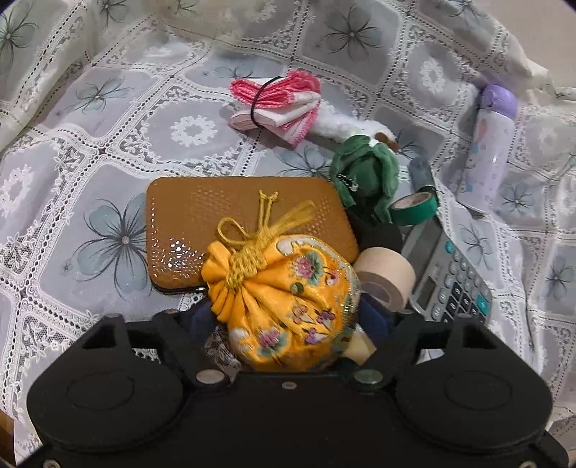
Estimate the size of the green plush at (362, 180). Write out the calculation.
Actual size ≈ 5.8 cm
Opposite edges: (355, 214), (370, 146)
Size in pixels = sqrt((370 - 355)^2 + (214 - 146)^2) = 70 px
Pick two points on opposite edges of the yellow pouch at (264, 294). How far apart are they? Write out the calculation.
Actual size ≈ 7.2 cm
Opposite edges: (220, 321), (335, 252)
Size in pixels = sqrt((335 - 220)^2 + (321 - 252)^2) = 134 px
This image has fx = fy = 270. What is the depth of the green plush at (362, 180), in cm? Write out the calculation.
Depth = focal length * actual size / size in pixels = 270 * 5.8 / 70 = 22.4 cm
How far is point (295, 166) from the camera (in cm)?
25.2
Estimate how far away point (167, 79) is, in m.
0.246
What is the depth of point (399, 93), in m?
0.288
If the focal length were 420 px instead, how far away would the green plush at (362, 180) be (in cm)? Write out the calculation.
Depth = focal length * actual size / size in pixels = 420 * 5.8 / 70 = 34.8 cm
